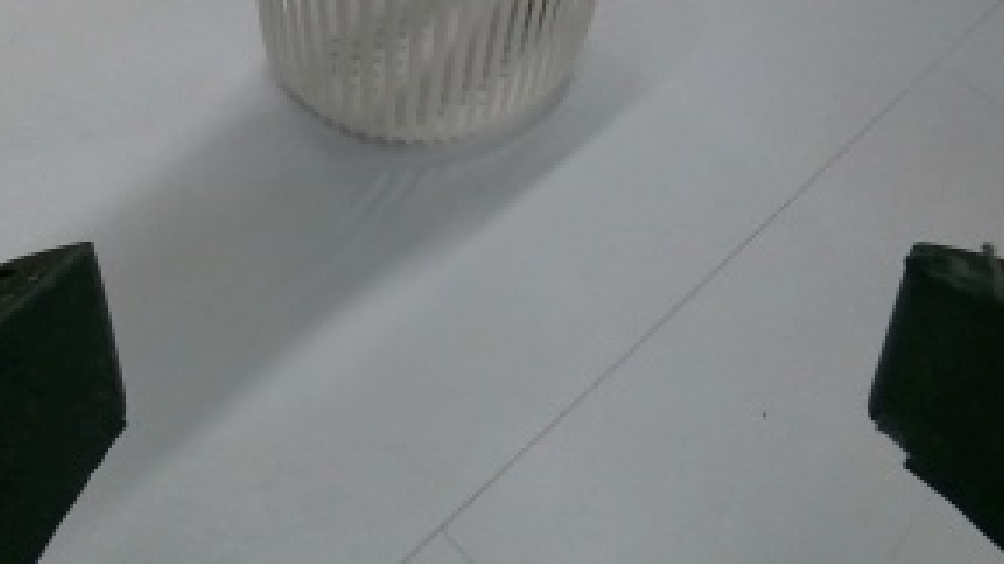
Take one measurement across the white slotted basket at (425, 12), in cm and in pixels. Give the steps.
Physical span: about 11.2 cm
Edge pixels: (264, 31), (585, 31)
Apparent span = 585 - 264 = 321 px
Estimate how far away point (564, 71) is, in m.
0.28
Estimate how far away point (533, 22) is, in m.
0.24
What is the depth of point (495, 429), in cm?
22.0
